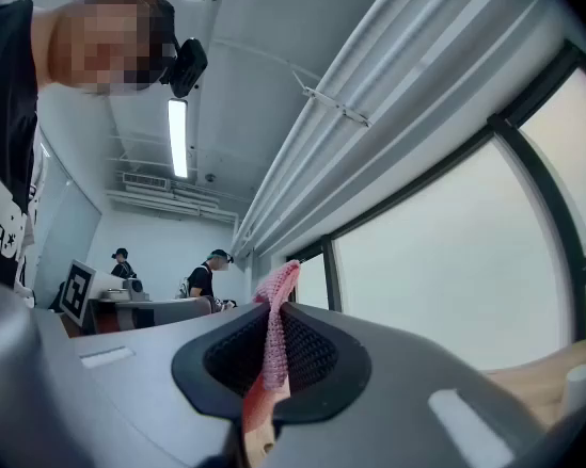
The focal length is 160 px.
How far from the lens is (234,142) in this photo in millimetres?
2058

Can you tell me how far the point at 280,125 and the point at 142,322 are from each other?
7.811 ft

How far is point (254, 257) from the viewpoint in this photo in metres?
2.931

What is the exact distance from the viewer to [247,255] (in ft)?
9.678

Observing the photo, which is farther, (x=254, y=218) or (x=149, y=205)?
(x=149, y=205)

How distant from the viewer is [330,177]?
1.232m

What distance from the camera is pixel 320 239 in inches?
72.39

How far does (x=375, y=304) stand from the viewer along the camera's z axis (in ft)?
3.927

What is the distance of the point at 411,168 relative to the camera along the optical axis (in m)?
0.841

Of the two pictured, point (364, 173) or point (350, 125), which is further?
point (364, 173)

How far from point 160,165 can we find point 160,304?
3254 mm

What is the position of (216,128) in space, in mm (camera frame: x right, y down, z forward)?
(-1042, -1468, 1802)

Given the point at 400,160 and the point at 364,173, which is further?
the point at 364,173

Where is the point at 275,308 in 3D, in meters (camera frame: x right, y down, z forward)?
(-0.011, 0.051, 0.104)

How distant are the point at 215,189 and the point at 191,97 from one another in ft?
5.823

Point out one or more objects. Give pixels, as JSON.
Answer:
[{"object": "cloth", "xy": [281, 280]}]

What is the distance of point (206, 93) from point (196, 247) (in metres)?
2.598

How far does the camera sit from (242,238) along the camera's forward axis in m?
2.245
